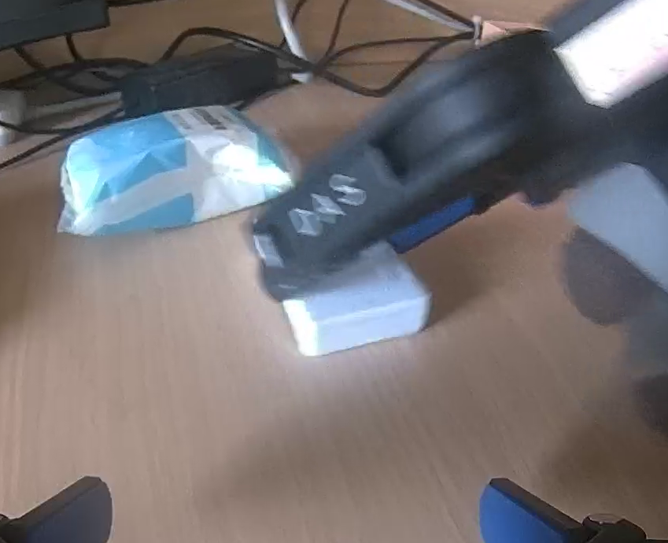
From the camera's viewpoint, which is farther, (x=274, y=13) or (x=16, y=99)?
(x=274, y=13)

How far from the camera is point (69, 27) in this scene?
290mm

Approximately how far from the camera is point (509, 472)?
17.2 centimetres

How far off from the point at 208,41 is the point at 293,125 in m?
0.127

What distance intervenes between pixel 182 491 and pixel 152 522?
14mm

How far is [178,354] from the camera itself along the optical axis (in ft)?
0.691

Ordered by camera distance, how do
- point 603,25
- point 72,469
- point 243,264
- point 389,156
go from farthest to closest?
point 243,264 → point 72,469 → point 389,156 → point 603,25

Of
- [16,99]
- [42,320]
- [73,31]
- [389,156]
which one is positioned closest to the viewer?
[389,156]

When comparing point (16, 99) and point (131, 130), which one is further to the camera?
point (16, 99)

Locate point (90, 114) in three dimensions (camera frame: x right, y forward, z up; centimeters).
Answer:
(-18.2, 40.8, 12.4)

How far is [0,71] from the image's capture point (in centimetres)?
40.2

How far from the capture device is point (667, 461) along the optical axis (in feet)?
0.570

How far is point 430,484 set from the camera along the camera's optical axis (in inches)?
6.63

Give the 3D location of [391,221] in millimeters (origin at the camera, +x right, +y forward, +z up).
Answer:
(12, 122, 10)

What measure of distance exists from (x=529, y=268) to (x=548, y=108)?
0.176 meters

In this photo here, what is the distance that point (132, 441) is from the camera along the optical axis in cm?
17.7

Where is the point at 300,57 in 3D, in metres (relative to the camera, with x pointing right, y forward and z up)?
(-0.022, 0.394, 0.151)

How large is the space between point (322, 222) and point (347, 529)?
8.7 centimetres

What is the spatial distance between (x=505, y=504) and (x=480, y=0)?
497mm

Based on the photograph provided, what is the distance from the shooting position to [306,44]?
0.483 m

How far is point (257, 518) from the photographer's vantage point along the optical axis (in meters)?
0.157

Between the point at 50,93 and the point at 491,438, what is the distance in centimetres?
41.6

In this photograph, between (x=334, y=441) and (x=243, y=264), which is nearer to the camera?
(x=334, y=441)
